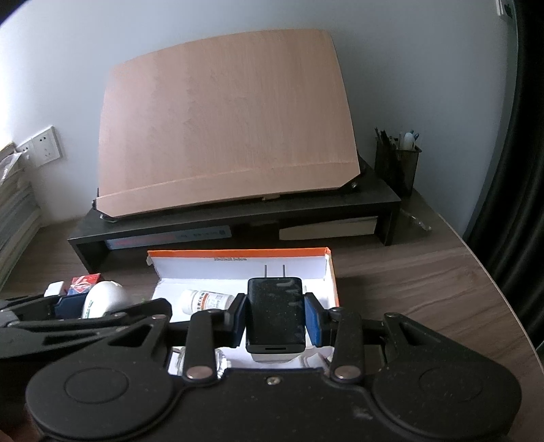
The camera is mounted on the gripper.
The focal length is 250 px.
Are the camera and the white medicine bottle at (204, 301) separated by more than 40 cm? no
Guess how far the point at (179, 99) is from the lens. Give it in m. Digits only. 0.306
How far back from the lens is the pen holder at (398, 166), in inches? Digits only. 16.0
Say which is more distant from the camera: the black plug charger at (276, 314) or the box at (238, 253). box
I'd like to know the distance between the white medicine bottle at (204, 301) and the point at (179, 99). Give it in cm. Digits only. 27.6
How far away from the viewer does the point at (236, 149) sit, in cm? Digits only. 31.4
